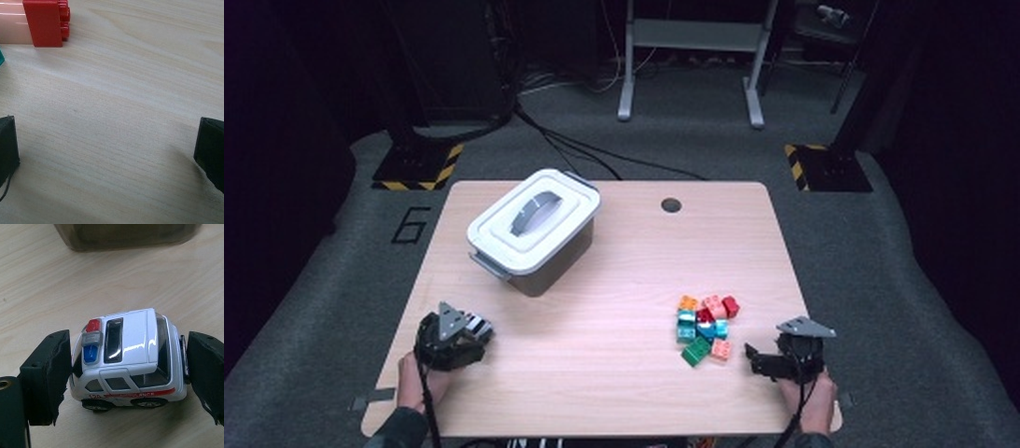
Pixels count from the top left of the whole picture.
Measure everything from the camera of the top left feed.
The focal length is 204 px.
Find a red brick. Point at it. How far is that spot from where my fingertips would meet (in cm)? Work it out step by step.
Where the fingertips would meet: at (104, 123), depth ~ 11.2 cm
Red brick: at (46, 22), depth ~ 12.0 cm
Ahead = object depth - fingertip depth = 12.0 - 11.2 = 0.8 cm
Right of the fingertips ~ -3.3 cm
Down from the fingertips ~ -6.0 cm
Straight-line distance = sqrt(ahead**2 + right**2 + down**2) = sqrt(0.8**2 + (-3.3)**2 + (-6.0)**2) = 6.9 cm
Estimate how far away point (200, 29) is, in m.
0.149
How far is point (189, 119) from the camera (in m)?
0.113
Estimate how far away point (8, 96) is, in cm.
11.8
